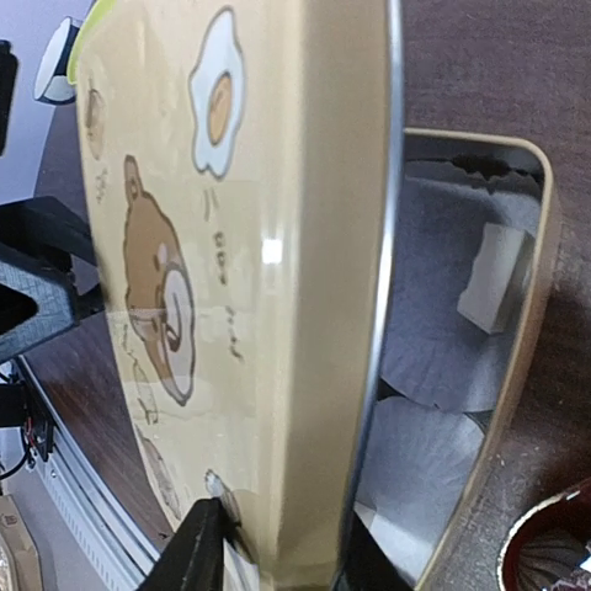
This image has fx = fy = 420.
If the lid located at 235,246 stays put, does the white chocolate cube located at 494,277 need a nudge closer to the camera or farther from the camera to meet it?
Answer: closer
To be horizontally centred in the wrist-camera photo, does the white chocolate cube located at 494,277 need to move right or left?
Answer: left
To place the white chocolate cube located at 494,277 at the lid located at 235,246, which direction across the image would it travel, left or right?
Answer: left
